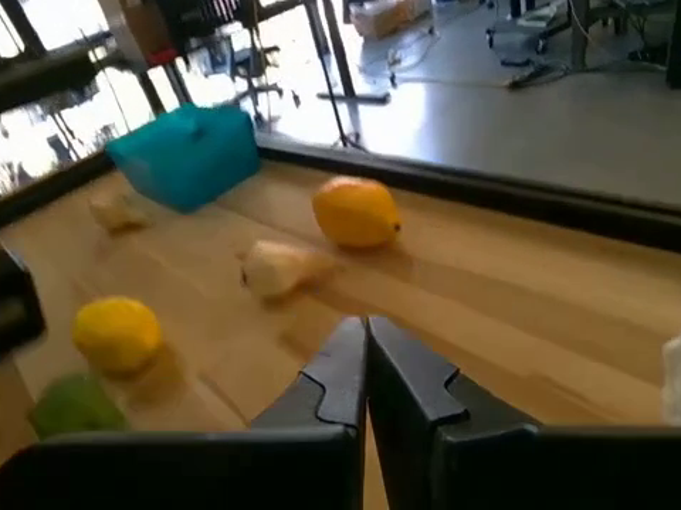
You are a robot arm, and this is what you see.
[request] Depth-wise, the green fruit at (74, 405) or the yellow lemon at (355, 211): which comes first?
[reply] green fruit
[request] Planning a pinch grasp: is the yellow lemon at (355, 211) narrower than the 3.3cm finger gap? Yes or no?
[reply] No.
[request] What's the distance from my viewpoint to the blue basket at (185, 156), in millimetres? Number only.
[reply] 452
